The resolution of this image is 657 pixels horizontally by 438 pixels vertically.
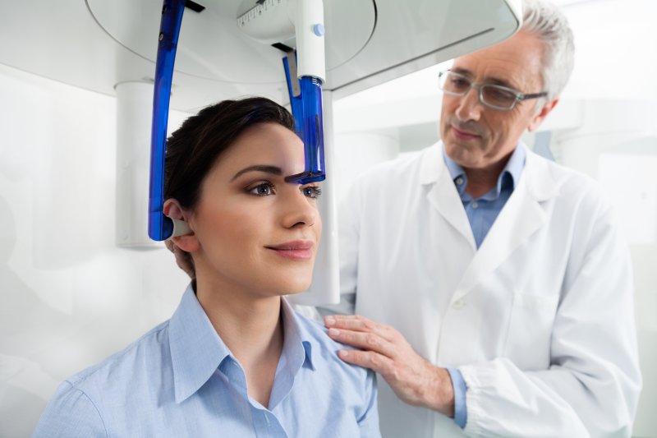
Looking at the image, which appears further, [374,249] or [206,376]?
[374,249]

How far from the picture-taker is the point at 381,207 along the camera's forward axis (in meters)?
1.11

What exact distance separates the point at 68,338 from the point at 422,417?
0.71 metres

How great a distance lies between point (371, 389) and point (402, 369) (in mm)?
66

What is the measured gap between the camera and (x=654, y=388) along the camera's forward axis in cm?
114

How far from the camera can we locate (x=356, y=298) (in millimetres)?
1087

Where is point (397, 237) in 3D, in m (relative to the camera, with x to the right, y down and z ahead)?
(0.16, 0.04, 1.06)

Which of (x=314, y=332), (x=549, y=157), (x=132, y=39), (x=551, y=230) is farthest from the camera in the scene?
(x=549, y=157)

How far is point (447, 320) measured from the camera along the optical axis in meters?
0.96

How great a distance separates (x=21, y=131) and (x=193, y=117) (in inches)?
8.6

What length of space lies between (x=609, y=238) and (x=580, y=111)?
45 cm

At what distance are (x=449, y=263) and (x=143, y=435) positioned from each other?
2.25ft

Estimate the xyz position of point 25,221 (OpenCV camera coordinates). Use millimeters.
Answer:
(-348, 3, 521)

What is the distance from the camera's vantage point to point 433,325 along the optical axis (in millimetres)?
964

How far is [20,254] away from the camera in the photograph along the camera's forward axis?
52 centimetres

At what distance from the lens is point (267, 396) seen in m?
0.69

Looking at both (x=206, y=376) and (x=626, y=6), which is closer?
(x=206, y=376)

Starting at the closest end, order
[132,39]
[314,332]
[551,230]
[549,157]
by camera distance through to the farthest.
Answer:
[132,39], [314,332], [551,230], [549,157]

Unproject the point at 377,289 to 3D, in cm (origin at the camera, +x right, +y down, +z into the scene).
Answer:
(11, 16, 105)

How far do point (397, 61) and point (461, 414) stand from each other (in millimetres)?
650

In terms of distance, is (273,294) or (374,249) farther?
(374,249)

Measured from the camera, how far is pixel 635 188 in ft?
3.76

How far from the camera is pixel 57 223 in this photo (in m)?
0.55
